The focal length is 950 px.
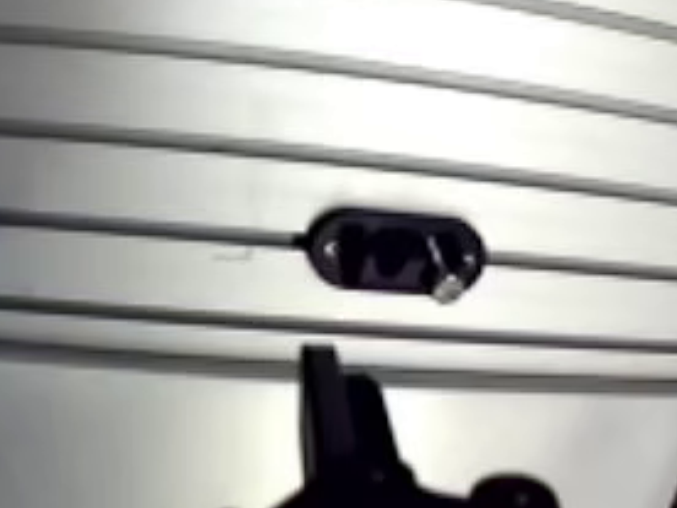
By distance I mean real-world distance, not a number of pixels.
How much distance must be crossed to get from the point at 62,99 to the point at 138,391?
0.171 metres

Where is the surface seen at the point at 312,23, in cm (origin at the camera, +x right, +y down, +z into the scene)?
(-1.3, -12.3, 49.2)

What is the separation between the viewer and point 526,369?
0.588 m

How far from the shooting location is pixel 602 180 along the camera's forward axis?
1.840ft

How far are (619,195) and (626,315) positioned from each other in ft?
0.264

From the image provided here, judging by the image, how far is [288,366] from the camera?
552 mm

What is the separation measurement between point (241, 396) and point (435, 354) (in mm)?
121

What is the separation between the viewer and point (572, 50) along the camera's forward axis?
1.727 feet

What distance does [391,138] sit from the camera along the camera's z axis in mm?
521

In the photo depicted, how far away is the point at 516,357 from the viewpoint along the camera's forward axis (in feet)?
1.916

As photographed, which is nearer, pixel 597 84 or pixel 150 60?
pixel 150 60

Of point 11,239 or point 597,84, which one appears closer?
point 11,239

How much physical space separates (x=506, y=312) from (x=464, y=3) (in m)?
0.188

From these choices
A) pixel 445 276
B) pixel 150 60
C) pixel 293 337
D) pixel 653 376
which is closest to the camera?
pixel 150 60

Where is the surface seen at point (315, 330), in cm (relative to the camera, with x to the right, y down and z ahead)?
(-1.4, 4.4, 55.2)

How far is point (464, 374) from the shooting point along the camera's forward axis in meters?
0.578

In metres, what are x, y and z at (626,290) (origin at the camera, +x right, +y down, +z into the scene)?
(0.186, 0.023, 0.585)

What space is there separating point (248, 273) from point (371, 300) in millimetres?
74

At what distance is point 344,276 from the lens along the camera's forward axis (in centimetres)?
52.4

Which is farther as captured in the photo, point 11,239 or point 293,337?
point 293,337

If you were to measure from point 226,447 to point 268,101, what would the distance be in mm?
205

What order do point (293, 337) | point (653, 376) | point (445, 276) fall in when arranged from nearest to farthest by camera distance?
point (445, 276) → point (293, 337) → point (653, 376)

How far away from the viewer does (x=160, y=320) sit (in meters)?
0.530
